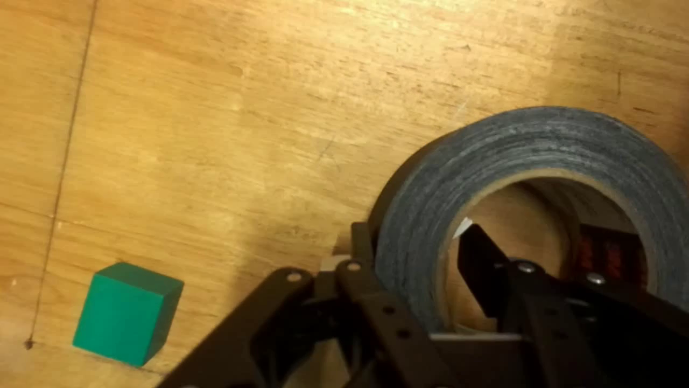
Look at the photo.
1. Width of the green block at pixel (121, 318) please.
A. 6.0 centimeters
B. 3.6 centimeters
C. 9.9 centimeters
B.
